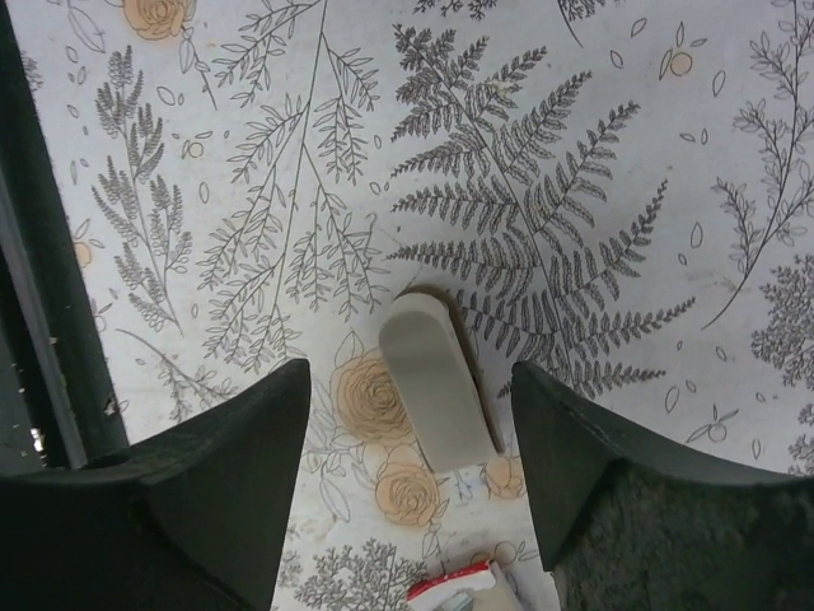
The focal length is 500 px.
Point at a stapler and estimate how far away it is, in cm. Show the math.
Location: (439, 395)
Endpoints: (399, 395), (470, 368)
Size in the image = sqrt((470 - 399)^2 + (395 - 368)^2) = 76 px
Real size ≈ 2.5 cm
Distance = focal length * real size / size in the image = 500 * 2.5 / 76 = 16.4 cm
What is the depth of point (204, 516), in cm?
7.7
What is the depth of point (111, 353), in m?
0.208
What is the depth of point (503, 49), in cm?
17.5
